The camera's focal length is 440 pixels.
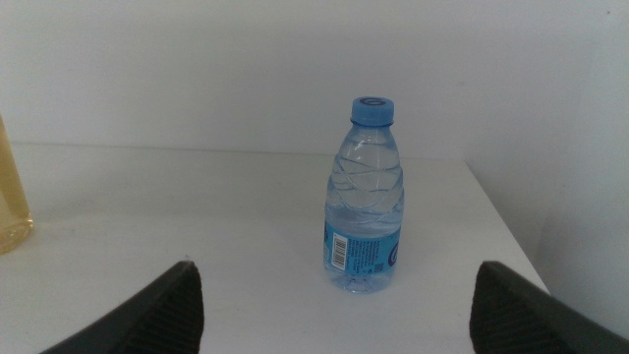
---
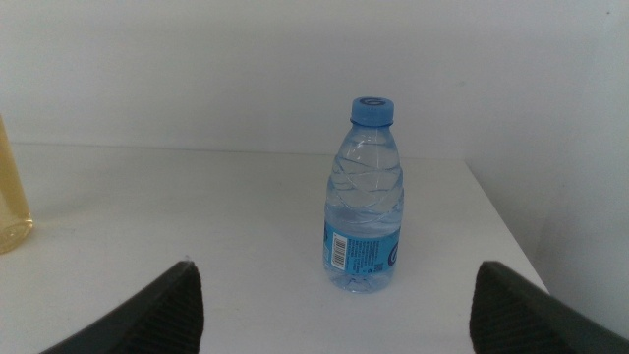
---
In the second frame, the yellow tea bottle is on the left.
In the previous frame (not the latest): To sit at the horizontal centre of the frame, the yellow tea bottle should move right.
